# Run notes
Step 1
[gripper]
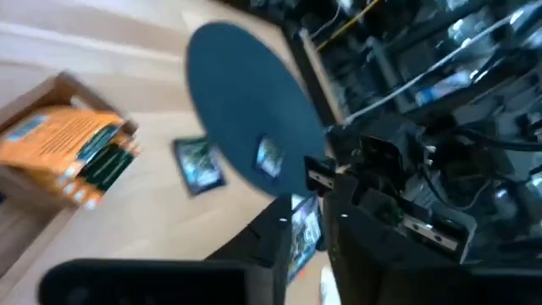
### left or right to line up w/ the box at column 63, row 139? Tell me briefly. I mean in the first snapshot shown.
Left, as far as I can tell.

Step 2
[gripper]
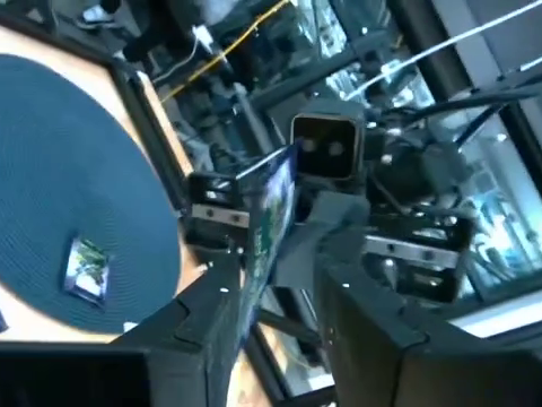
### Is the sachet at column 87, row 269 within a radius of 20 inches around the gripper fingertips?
Yes

